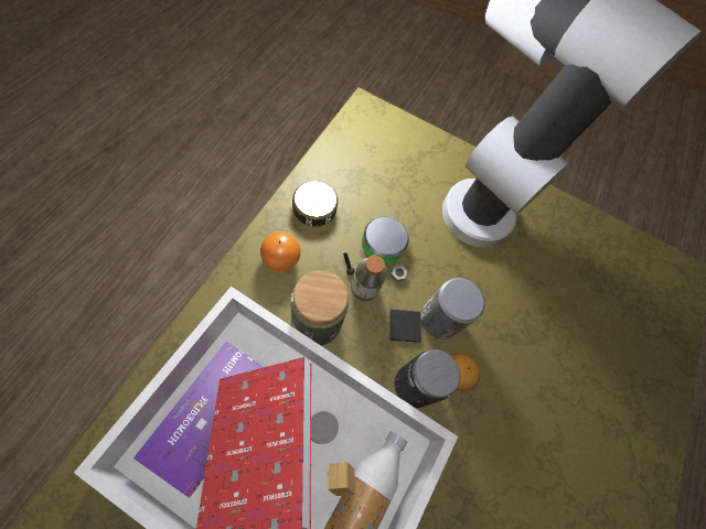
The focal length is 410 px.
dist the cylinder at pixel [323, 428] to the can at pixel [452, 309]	0.261 m
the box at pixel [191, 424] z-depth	0.568 m
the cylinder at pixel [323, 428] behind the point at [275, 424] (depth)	0.102 m
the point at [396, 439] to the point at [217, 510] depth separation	0.132 m
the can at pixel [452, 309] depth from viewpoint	0.624 m
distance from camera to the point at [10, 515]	1.207 m
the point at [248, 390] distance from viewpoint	0.547 m
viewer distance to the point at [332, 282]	0.590 m
